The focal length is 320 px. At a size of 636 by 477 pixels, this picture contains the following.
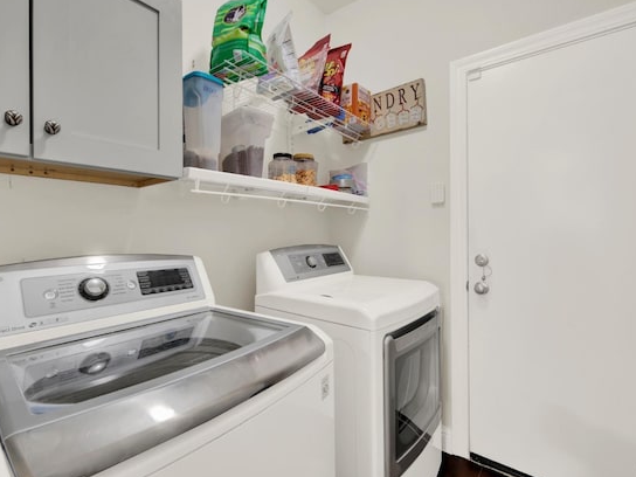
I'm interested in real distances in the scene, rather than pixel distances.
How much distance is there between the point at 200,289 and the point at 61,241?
0.49m

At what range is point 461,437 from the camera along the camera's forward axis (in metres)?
1.81

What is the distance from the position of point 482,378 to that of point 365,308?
1.06m

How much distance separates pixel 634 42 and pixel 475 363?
1.64 m

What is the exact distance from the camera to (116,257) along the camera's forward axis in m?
1.03

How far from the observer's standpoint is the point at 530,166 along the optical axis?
65.4 inches

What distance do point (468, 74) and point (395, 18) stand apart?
642mm

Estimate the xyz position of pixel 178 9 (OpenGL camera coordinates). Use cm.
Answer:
(-46, 76, -105)

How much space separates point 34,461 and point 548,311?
1.92m

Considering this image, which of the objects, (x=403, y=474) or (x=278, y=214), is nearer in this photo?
(x=403, y=474)

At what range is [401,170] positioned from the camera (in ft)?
6.69

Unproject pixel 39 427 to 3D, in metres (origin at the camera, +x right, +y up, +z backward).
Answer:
(-0.41, -0.27, -0.46)

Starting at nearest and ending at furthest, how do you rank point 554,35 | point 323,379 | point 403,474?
point 323,379 → point 403,474 → point 554,35

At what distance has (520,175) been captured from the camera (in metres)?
1.68

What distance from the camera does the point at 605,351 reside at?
1.50m

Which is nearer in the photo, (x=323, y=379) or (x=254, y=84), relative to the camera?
(x=323, y=379)

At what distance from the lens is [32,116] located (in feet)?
2.46

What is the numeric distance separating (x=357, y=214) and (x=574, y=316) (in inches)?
49.8

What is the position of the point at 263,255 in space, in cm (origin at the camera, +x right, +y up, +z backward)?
(-27, -8, -157)

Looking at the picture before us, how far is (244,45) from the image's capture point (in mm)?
1256

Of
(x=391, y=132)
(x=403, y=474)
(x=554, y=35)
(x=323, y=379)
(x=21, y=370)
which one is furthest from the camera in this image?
(x=391, y=132)

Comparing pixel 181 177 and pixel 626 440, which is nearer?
pixel 181 177

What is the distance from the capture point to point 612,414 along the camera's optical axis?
149cm
